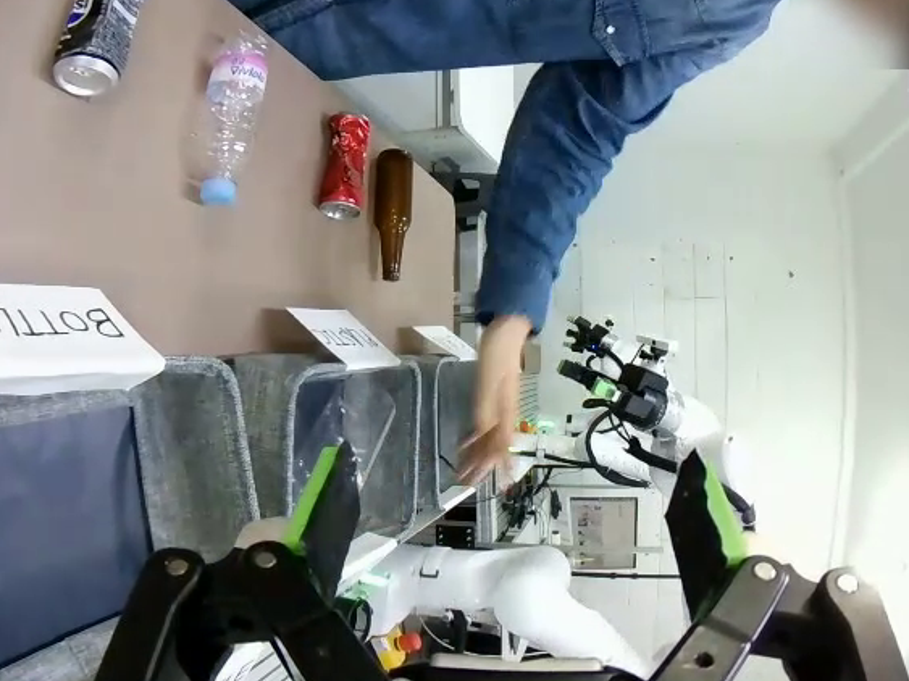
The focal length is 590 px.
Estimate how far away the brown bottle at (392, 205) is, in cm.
88.7
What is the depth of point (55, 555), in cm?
31.5
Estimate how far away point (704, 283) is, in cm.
335.7
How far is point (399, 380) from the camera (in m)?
0.739
